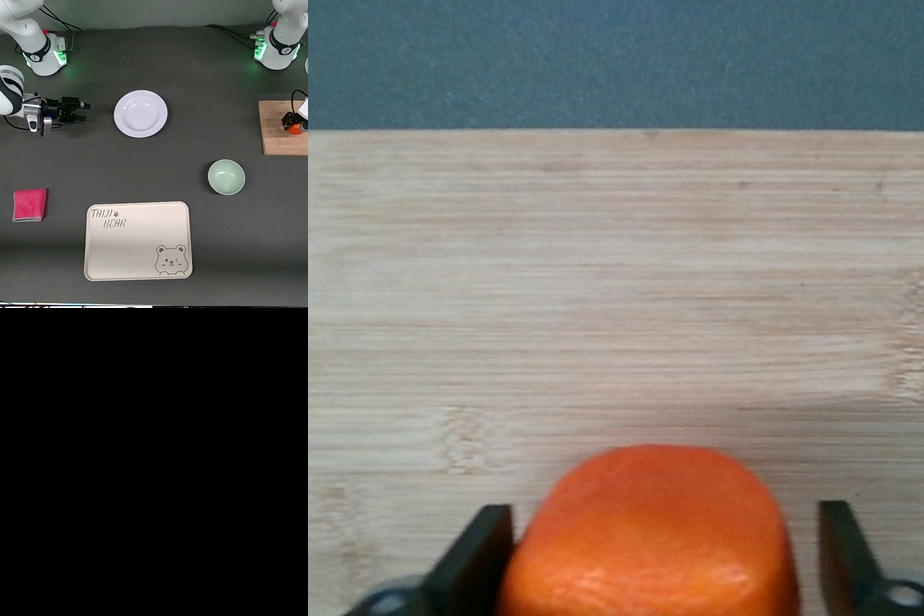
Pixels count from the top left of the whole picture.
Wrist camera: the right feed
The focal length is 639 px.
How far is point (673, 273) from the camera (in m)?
0.168
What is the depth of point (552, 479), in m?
0.173
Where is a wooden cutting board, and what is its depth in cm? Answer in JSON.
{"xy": [671, 290], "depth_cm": 16.9}
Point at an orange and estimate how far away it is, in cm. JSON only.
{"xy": [647, 571], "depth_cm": 11.7}
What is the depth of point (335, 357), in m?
0.171
